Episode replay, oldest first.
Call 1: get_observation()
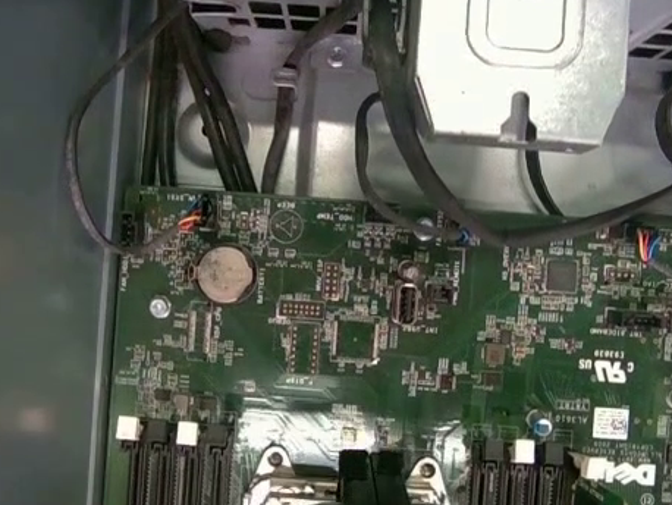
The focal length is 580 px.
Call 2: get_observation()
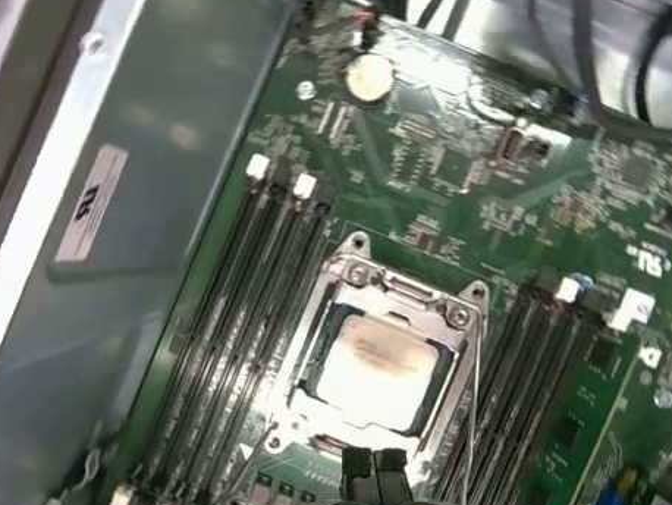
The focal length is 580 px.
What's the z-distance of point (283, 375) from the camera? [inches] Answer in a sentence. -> Point (283, 375) sits 9.9 inches from the camera.
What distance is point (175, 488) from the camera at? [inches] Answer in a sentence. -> The distance between the lens and point (175, 488) is 9.7 inches.
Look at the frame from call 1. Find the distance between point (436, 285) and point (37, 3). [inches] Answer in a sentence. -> The 3D distance between point (436, 285) and point (37, 3) comes to 6.0 inches.
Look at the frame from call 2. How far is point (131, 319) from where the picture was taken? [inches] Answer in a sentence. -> The estimated depth of point (131, 319) from the camera is 8.3 inches.
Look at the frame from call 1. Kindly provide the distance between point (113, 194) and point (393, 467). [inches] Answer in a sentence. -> In the real scene, point (113, 194) and point (393, 467) are separated by 5.3 inches, point to point.
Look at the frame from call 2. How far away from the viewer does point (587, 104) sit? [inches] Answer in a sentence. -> The photo places point (587, 104) at a depth of 9.8 inches.
